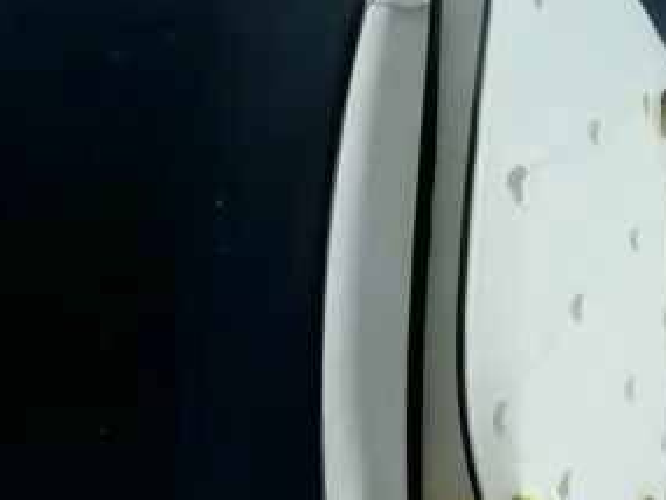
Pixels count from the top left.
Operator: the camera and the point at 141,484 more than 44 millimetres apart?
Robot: Yes
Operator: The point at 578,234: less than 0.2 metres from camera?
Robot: Yes
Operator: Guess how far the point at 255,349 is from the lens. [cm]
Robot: 11.8 centimetres
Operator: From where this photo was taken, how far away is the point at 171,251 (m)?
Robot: 0.112 metres
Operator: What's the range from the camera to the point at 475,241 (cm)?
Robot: 8.8 centimetres
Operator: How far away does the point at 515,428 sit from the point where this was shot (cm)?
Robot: 9.4 centimetres
